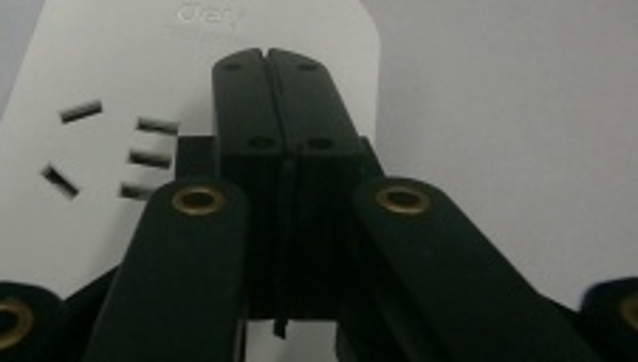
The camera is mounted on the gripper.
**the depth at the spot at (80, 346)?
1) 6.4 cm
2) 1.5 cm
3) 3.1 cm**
1

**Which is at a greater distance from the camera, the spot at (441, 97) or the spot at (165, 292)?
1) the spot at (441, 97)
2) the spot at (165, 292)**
1

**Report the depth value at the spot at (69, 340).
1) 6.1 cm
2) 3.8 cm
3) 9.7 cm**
1

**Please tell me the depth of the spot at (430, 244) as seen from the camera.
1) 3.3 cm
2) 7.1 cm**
2

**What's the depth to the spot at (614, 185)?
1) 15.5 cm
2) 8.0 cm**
1

